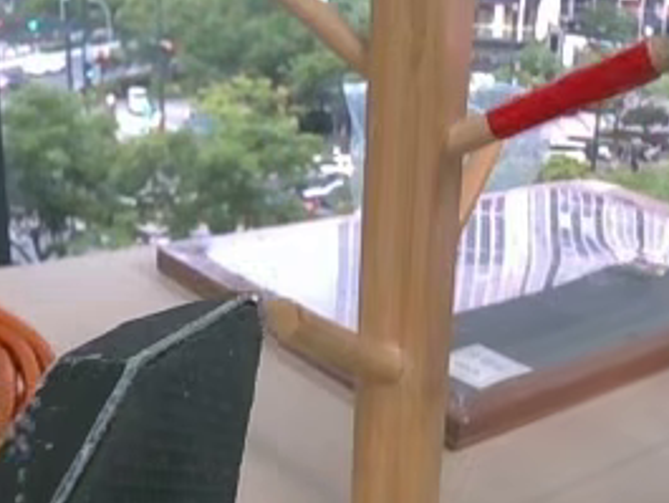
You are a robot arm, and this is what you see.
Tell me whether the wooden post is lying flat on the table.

No, the wooden post is standing upright.

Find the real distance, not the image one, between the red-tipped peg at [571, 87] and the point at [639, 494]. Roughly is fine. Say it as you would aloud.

two hundred twenty-four millimetres

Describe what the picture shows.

An upright wooden post with angled pegs, one of them wrapped in red, stands in front of a plastic-wrapped framed item on a pale surface, with trees and a street visible beyond and a dark gripper part at the lower left.

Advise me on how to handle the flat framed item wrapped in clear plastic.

Hold it by its frame on opposite sides and keep it level, taking care not to tear the plastic wrapping.

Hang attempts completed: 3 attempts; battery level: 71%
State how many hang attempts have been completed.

3 hang attempts have been completed.

